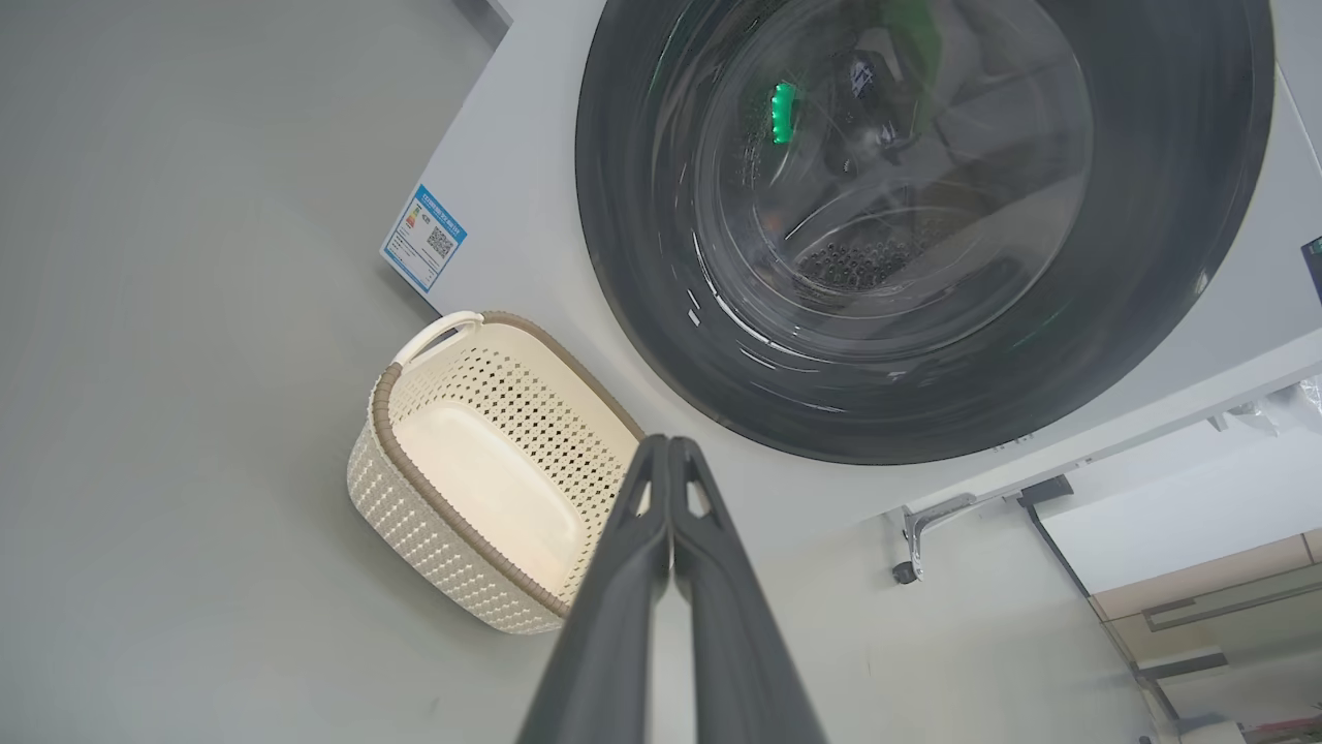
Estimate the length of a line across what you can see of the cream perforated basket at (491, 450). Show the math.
Actual span: about 23.0 cm
Endpoints: (435, 585), (542, 331)
Span in pixels = sqrt((542 - 435)^2 + (585 - 331)^2) = 276 px
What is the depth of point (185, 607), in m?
0.318
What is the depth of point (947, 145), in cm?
33.2
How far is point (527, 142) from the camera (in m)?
0.403
